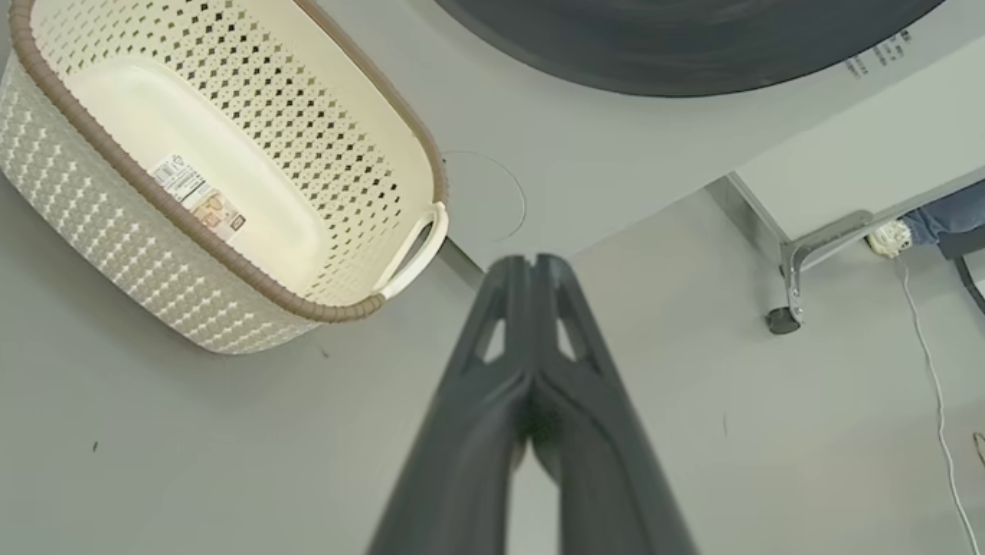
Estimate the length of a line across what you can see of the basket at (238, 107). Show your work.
Actual size ~ 25.1 cm
Endpoints: (88, 259), (327, 19)
Size in the image = sqrt((327 - 88)**2 + (259 - 19)**2) = 339 px
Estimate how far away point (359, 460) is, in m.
0.57
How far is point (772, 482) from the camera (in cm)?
108.3
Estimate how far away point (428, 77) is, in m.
0.63
